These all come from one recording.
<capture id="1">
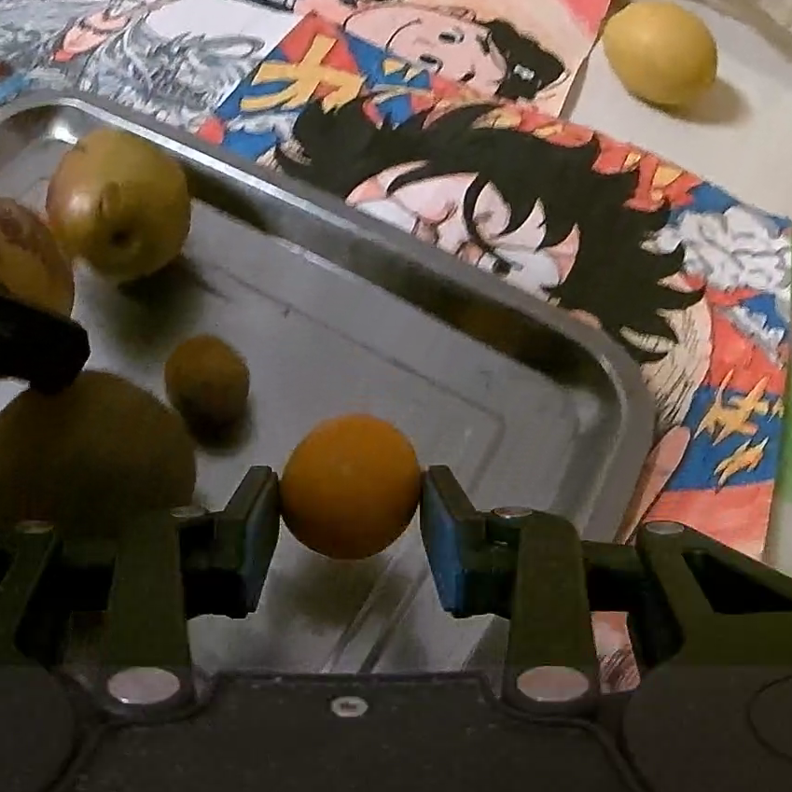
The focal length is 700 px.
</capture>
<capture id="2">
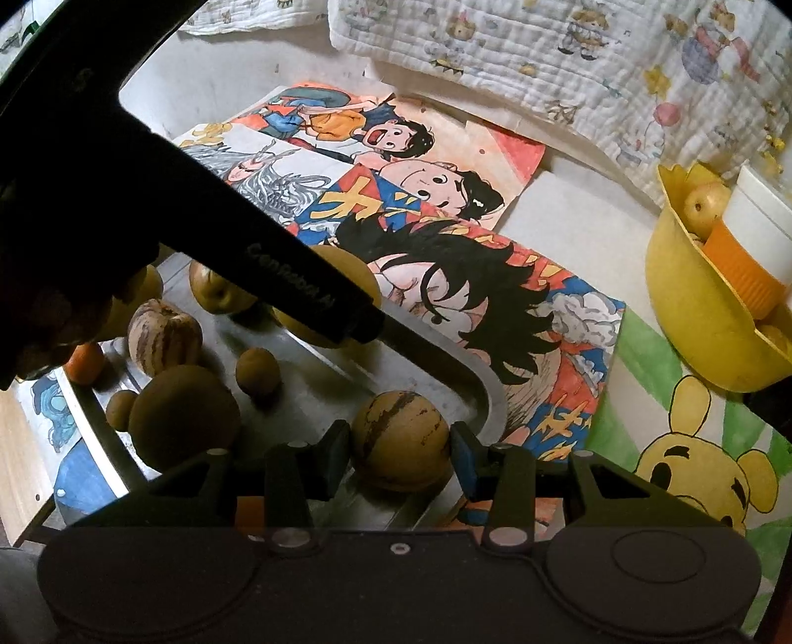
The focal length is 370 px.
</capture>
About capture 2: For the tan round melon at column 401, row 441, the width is 35 mm.
